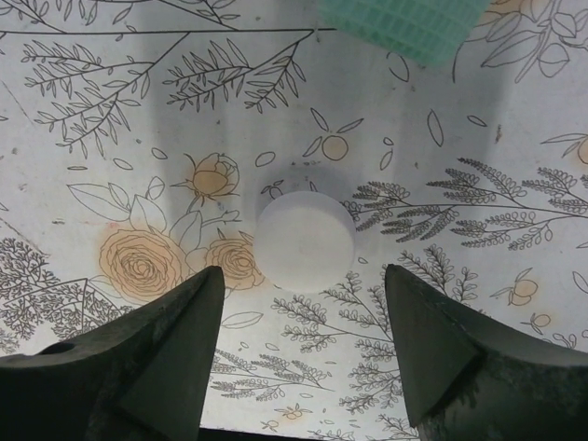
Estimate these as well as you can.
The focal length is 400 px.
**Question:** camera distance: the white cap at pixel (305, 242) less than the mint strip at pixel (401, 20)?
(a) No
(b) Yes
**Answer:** (a) No

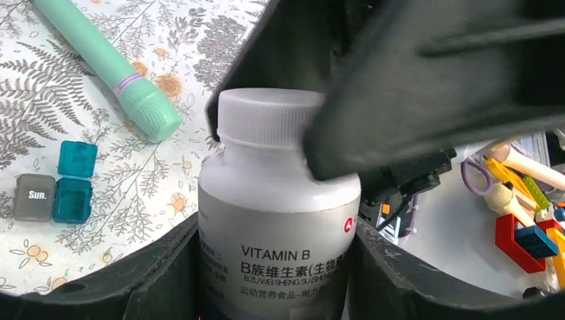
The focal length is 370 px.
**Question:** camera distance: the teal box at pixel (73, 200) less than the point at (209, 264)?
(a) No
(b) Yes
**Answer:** (a) No

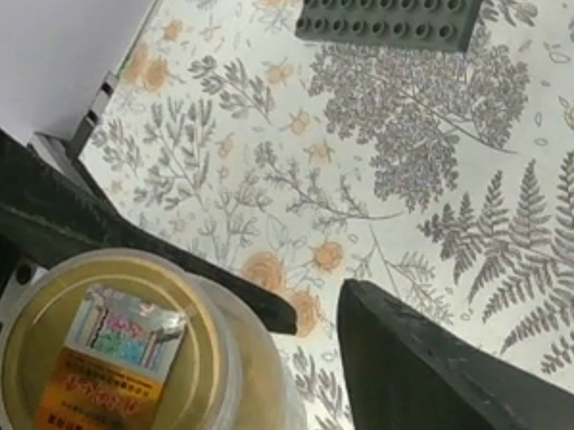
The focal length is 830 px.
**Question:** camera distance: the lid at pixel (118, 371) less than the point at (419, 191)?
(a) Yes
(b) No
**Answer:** (a) Yes

